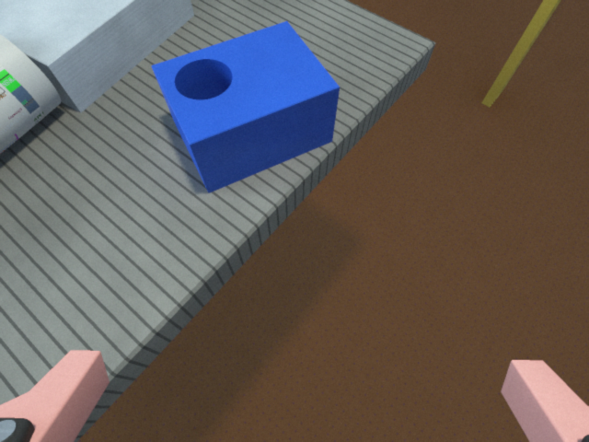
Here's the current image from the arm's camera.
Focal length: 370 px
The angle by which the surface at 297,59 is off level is 0 deg.
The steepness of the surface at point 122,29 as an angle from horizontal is 90 deg.
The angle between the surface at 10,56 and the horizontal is 42 deg.
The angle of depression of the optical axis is 63 deg.
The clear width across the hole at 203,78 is 1.3 in.
